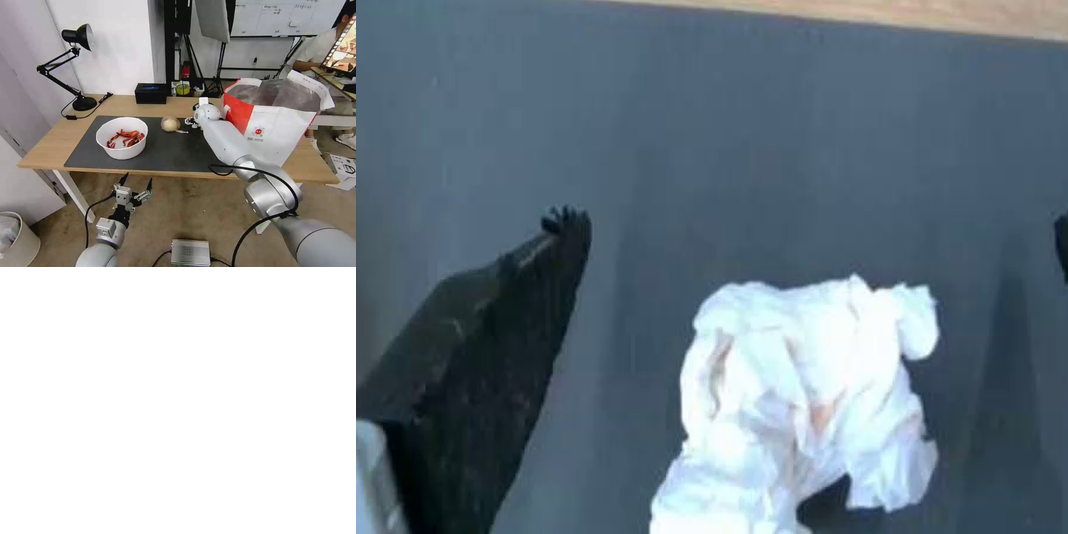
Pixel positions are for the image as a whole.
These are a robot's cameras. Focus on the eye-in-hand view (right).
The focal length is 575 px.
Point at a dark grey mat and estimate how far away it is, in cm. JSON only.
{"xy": [802, 115], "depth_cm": 14.4}
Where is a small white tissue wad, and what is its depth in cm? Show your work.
Position in the image: (802, 420)
Opposite edges: (680, 413), (936, 448)
Span in pixels = sqrt((936 - 680)**2 + (448 - 413)**2) = 258 px
Actual span ~ 4.7 cm
Distance from the camera = focal length * actual span / span in pixels = 575 * 4.7 / 258 = 10.5 cm
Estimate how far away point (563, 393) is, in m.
0.121
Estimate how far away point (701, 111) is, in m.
0.143
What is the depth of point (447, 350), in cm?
7.7
